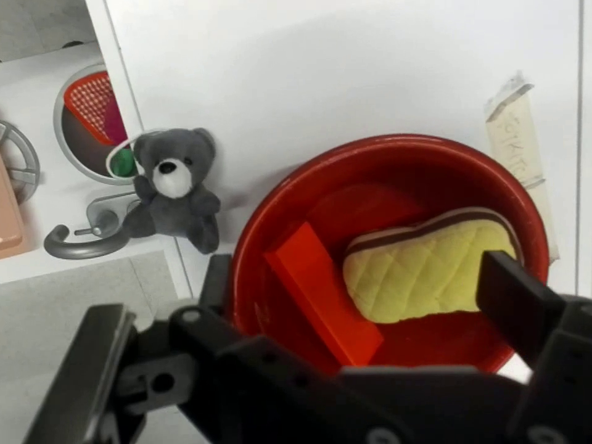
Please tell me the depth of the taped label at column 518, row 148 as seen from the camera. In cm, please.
26.5 cm
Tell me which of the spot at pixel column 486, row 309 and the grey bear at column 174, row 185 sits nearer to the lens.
The spot at pixel column 486, row 309
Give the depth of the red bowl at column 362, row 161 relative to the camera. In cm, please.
22.8 cm
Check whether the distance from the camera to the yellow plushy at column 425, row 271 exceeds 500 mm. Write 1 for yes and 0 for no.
0
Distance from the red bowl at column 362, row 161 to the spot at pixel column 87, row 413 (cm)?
17.6 cm
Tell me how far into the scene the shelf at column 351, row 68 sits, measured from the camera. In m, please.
0.245 m
